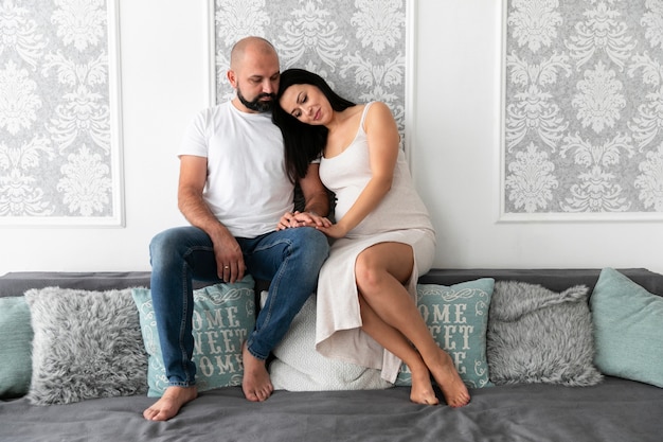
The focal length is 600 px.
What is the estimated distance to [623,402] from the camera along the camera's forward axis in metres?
1.93

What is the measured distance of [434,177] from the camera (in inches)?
99.8

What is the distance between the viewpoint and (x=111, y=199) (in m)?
2.50

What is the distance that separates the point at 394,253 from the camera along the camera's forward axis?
2117 millimetres

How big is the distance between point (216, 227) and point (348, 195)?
1.69 feet

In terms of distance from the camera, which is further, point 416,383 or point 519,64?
point 519,64

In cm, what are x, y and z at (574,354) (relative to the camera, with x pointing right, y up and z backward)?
(86, -47, -212)

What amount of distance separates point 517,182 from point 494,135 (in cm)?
22

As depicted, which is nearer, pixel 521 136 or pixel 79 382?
pixel 79 382

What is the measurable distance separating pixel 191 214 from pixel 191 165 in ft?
0.69

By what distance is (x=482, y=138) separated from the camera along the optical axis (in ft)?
8.27

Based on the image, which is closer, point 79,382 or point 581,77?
point 79,382

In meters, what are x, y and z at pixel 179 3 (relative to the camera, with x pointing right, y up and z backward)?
(-0.62, 0.88, -2.44)

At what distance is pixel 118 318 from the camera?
2100mm

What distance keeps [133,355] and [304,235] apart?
0.72m

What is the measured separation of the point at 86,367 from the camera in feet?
6.59

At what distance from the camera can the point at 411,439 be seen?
1688mm

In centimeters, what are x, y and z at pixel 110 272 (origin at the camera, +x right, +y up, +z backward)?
(-89, -21, -242)

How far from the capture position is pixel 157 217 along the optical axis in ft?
8.21

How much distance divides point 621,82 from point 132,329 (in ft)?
7.13

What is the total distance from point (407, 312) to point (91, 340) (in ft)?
3.52
